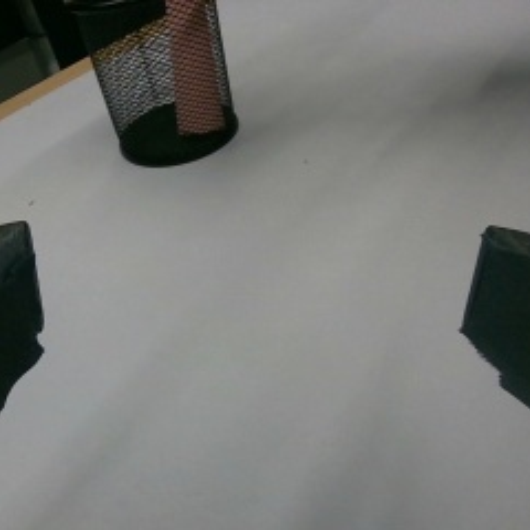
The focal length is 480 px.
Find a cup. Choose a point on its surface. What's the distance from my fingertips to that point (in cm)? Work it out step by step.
Where the fingertips would meet: pixel (261, 273), depth ≈ 11.2 cm
Cup: pixel (173, 85), depth ≈ 28.5 cm
Ahead = object depth − fingertip depth = 28.5 − 11.2 = 17.3 cm
Right of the fingertips ≈ -3.7 cm
Down from the fingertips ≈ -10.9 cm
Distance = √(ahead² + right² + down²) = √(17.3² + (-3.7)² + (-10.9)²) = 20.8 cm
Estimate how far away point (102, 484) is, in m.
0.158
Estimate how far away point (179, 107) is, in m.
0.295
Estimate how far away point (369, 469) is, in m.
0.146
